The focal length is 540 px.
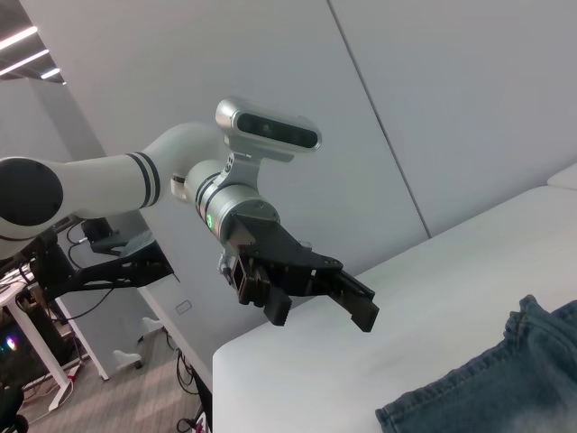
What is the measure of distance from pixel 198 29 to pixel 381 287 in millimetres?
461

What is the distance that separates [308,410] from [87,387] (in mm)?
3287

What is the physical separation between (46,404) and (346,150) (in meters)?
3.41

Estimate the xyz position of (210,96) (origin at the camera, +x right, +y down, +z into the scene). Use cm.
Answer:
(-12.6, -18.1, 82.0)

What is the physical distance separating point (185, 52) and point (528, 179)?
58.9 centimetres

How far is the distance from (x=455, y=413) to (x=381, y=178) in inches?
18.80

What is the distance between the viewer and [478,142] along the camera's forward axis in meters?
0.89

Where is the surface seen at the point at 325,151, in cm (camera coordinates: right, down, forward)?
(4.8, -10.6, 86.3)

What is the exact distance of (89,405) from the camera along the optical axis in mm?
3149

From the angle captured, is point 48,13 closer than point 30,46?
Yes

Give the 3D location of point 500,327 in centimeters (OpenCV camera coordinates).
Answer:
(21.1, 11.3, 56.3)

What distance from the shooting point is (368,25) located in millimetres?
827

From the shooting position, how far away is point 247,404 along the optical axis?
26.06 inches

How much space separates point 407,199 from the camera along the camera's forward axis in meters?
0.90

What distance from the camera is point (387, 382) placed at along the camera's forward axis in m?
0.56

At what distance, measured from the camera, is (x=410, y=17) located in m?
0.83

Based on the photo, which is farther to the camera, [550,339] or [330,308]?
[330,308]

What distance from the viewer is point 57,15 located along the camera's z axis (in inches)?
30.28

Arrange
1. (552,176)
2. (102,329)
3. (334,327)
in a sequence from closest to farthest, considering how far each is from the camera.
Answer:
(334,327), (552,176), (102,329)

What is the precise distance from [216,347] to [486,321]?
1.582 feet

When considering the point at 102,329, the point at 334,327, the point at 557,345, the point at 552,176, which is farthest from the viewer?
the point at 102,329

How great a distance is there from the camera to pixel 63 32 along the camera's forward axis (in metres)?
0.78

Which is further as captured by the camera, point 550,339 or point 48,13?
point 48,13
